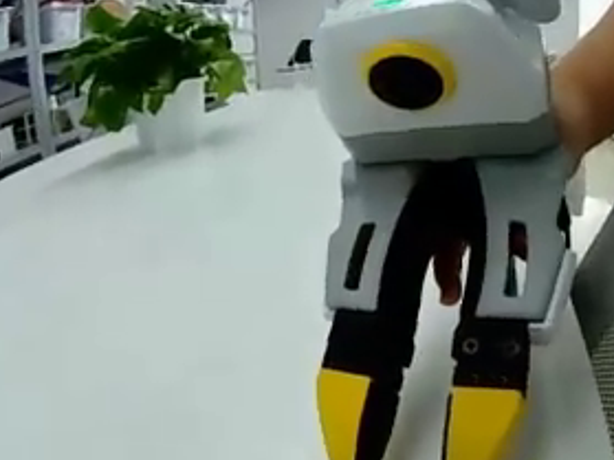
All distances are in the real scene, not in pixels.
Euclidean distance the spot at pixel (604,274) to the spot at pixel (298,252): 21.5 centimetres
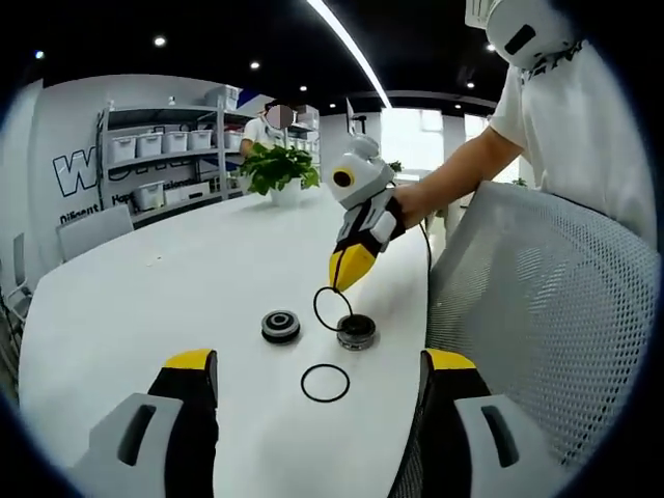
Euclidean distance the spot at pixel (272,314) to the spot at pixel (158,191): 231.5 centimetres
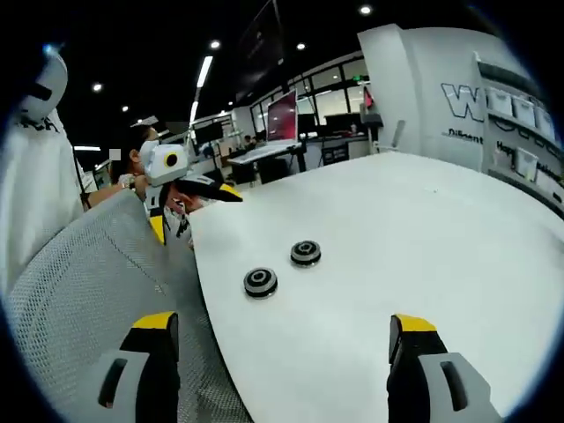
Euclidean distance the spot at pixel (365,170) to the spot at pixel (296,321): 55.1 centimetres
